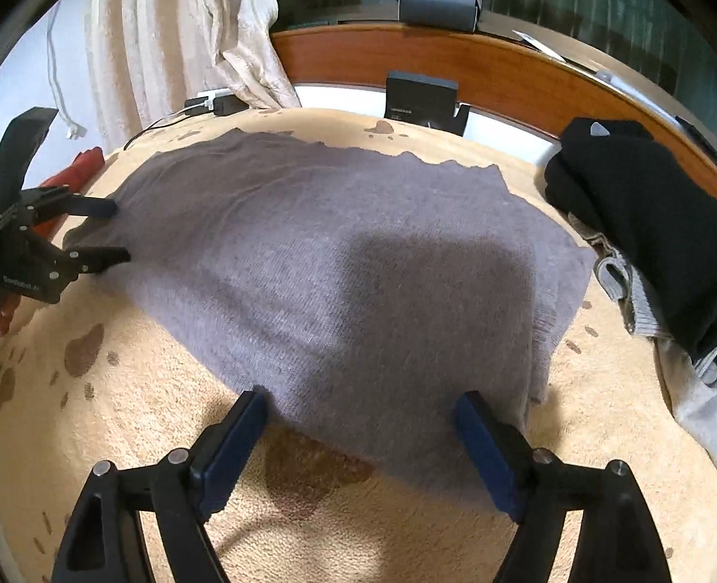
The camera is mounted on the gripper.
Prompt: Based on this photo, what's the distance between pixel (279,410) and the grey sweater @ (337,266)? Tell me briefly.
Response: Close to 0.073 m.

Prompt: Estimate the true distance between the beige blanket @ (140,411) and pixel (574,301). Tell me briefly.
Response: About 0.247 m.

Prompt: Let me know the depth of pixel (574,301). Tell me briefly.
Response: Estimated at 0.149 m.

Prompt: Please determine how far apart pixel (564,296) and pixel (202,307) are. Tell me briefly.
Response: Estimated: 0.202 m.

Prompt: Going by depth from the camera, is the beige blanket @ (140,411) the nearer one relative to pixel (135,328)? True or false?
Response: True.

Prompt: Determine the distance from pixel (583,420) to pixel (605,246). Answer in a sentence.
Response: The distance is about 0.165 m.

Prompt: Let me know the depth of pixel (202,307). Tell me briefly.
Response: Somewhere near 0.133 m.

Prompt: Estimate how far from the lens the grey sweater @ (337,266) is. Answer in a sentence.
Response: It's 0.145 m away.

